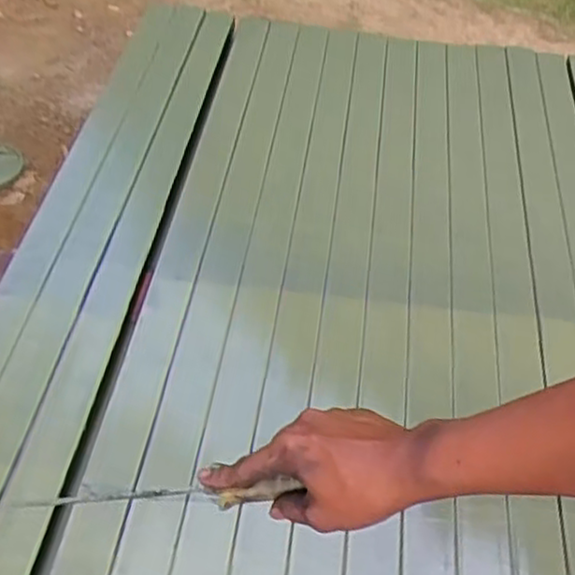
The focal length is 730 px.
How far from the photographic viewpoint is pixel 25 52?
1878mm

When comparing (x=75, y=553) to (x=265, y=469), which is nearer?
(x=265, y=469)

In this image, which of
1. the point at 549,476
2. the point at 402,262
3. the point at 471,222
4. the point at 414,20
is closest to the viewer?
the point at 549,476

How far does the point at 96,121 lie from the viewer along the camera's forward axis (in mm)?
1277

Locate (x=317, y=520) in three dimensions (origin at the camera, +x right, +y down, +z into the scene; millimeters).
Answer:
(21, 159, 496)

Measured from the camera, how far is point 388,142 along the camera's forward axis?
3.817 feet

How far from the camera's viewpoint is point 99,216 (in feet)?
3.676

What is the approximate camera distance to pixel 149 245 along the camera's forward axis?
1.088 meters

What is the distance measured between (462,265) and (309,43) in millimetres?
524

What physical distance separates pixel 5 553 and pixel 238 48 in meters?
0.968

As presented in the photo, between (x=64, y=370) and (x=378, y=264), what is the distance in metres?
0.428

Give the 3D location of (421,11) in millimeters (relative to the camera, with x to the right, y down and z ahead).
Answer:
(389, -802, 2093)

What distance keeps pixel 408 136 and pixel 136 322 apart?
1.733 feet

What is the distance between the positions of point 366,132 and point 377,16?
40.92 inches

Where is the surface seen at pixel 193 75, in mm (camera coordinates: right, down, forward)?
(-170, -384, 1326)

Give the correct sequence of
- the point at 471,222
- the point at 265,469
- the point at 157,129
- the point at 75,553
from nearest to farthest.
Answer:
1. the point at 265,469
2. the point at 75,553
3. the point at 471,222
4. the point at 157,129

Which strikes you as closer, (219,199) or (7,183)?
(219,199)

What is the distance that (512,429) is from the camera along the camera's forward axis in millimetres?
419

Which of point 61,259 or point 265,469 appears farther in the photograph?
point 61,259

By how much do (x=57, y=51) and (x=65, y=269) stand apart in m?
1.062

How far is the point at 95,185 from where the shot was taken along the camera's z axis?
1164mm

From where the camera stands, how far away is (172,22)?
1.399m

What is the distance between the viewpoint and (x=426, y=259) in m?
1.020
